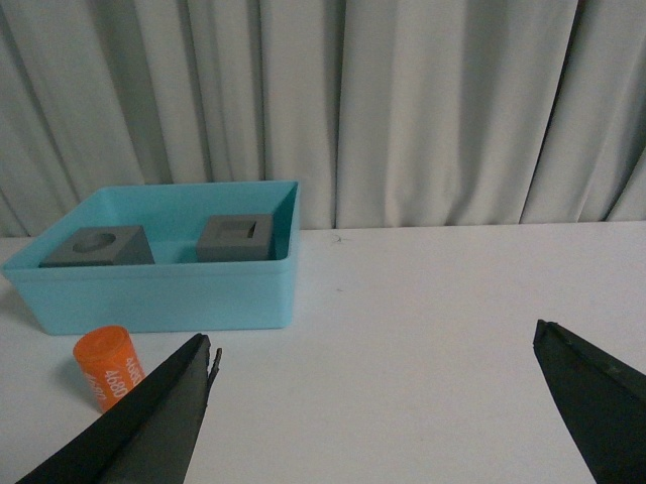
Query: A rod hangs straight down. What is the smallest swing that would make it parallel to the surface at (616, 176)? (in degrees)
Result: 7
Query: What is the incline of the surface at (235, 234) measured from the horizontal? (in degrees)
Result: 4
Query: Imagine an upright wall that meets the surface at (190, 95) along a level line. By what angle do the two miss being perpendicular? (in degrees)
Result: 84
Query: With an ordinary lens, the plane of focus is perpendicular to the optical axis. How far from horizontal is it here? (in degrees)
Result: 59
